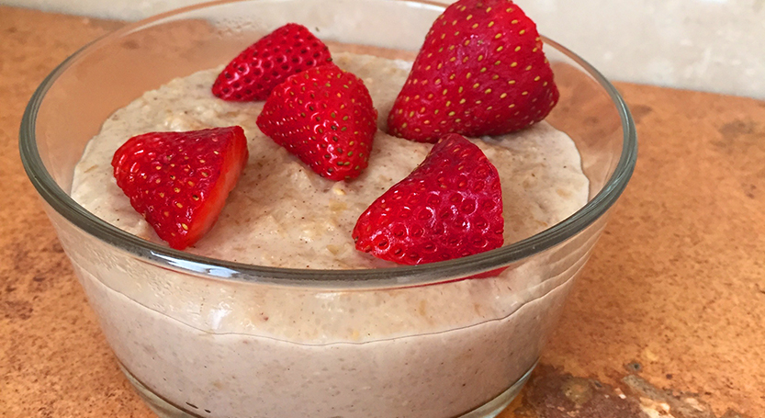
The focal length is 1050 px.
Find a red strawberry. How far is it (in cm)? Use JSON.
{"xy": [437, 209], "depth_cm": 21.9}
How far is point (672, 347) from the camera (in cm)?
27.7
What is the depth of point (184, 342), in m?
0.216
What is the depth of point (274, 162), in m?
0.257
